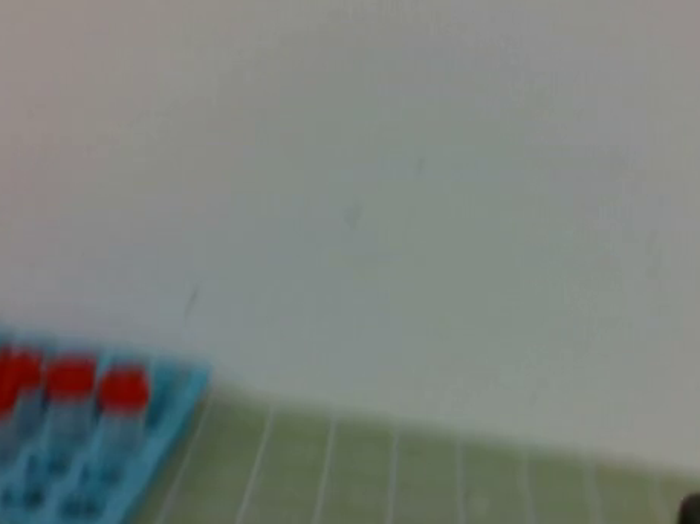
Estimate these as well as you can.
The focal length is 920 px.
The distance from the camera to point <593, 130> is 63.0 centimeters.
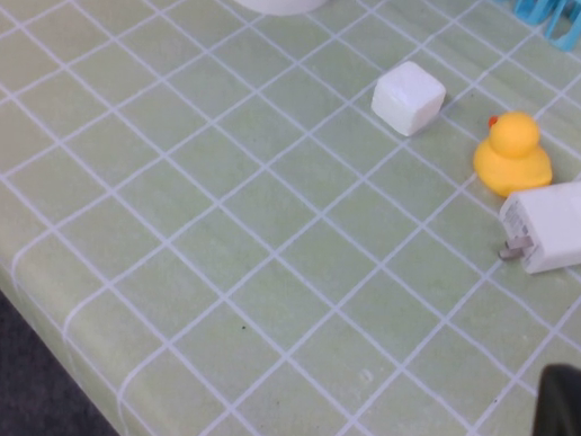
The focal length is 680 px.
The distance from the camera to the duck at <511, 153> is 42.3 centimeters.
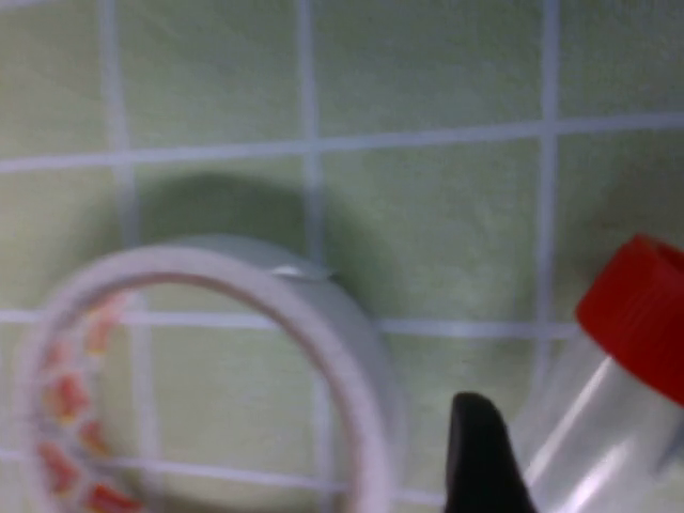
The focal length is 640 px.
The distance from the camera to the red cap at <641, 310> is 12.6 centimeters.
